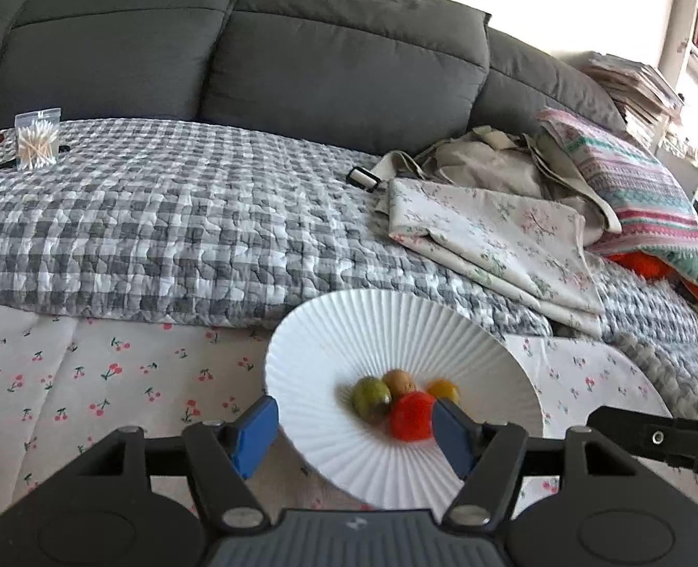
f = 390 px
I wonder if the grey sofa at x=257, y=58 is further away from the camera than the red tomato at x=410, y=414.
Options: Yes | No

Yes

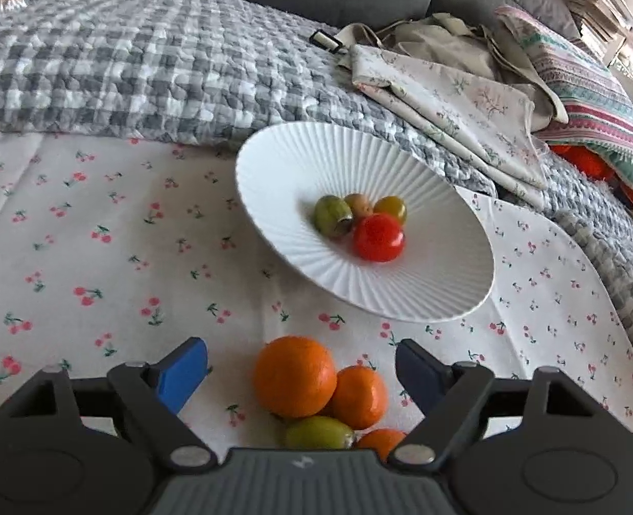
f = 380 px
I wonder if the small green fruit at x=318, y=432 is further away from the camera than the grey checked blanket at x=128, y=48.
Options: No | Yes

No

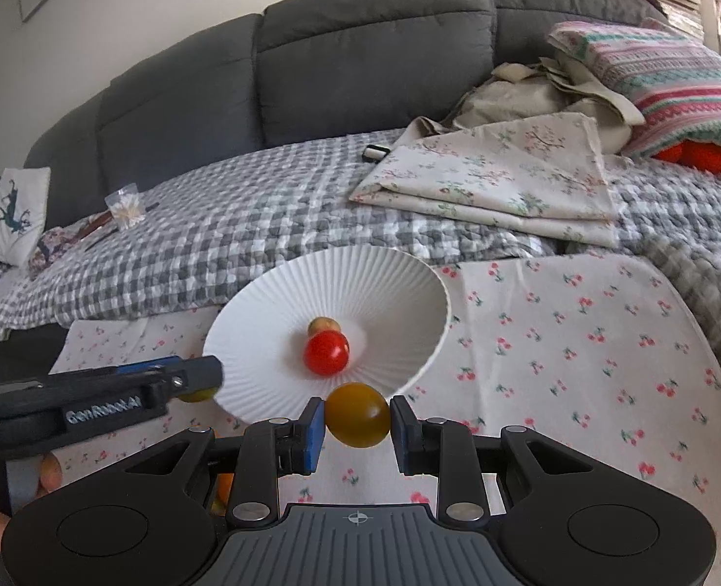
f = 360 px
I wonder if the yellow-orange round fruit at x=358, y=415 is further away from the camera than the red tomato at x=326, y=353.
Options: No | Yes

No

